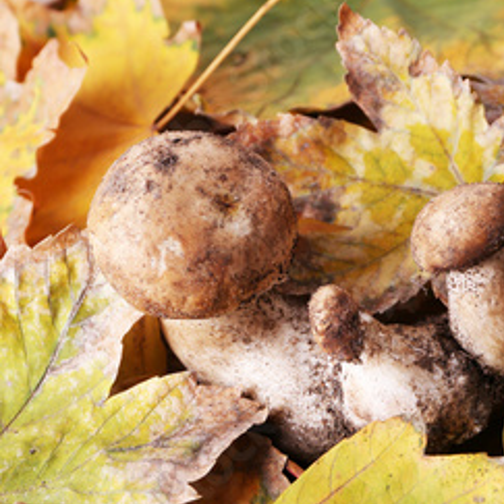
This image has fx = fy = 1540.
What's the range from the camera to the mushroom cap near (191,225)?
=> 31 centimeters
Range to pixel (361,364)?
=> 33 centimeters
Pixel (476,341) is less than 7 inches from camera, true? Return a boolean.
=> false
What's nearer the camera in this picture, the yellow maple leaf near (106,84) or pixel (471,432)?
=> pixel (471,432)
